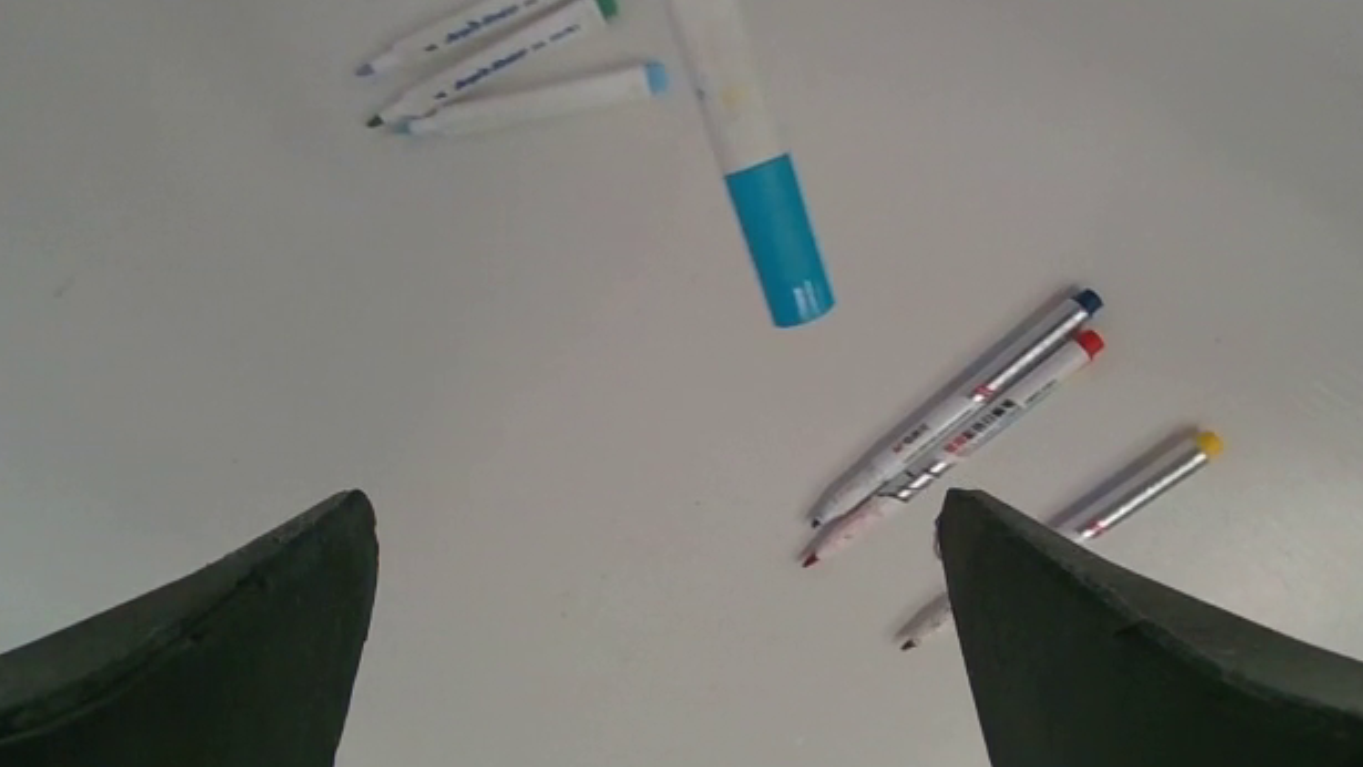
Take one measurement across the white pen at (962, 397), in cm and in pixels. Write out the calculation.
True size ≈ 13.1 cm
Endpoints: (812, 515), (1095, 294)
Size in the image = √((1095 - 812)² + (515 - 294)²) = 359 px
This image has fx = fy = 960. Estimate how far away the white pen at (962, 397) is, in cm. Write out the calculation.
Distance = focal length × true size / size in the image = 960 × 13.1 / 359 = 35.0 cm
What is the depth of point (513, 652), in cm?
38.0
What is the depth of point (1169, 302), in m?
0.34
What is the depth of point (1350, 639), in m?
0.33
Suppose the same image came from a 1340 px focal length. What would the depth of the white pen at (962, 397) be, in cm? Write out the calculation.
Distance = focal length × true size / size in the image = 1340 × 13.1 / 359 = 48.9 cm
